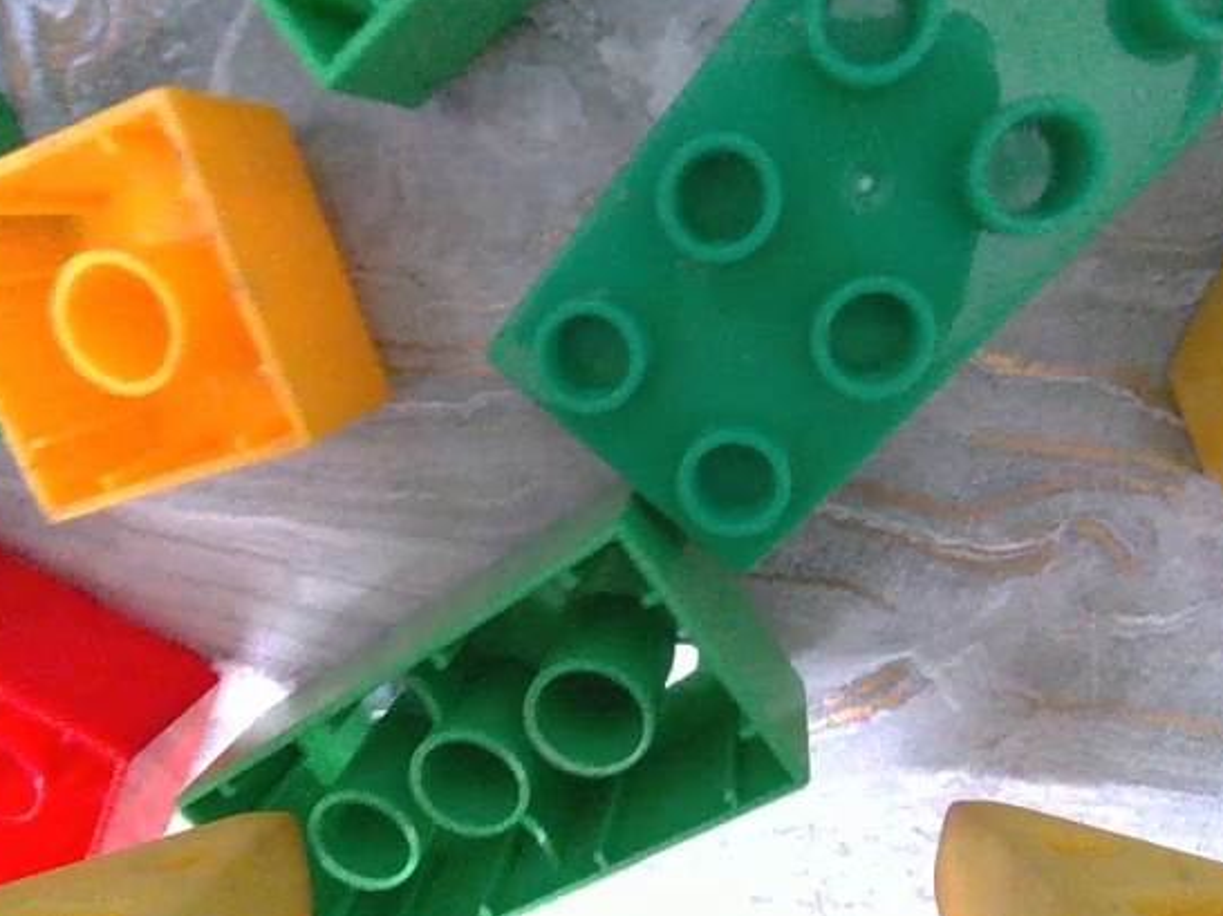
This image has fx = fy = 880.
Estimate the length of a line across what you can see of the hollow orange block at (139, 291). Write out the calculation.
Real size ≈ 3.1 cm
Endpoints: (67, 130), (221, 471)
Apparent size = √((221 - 67)² + (471 - 130)²) = 374 px
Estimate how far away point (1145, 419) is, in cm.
8.8
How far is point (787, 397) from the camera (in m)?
0.074
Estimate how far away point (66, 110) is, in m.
0.096
